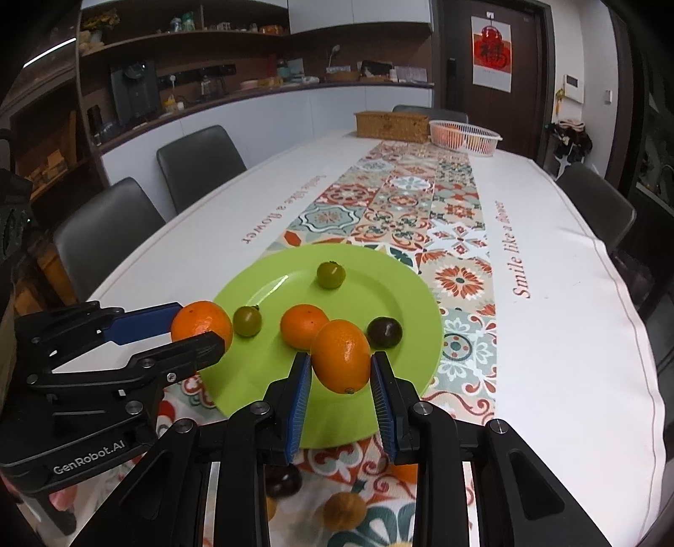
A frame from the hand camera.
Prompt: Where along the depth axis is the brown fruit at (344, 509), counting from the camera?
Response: 4.4 inches

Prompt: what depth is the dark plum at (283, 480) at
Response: 5.0 inches

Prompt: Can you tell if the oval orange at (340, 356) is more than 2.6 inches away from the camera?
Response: yes

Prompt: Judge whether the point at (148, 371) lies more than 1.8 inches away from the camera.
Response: yes

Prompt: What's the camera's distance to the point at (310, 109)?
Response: 63.3 inches

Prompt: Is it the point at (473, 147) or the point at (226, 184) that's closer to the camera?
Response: the point at (226, 184)

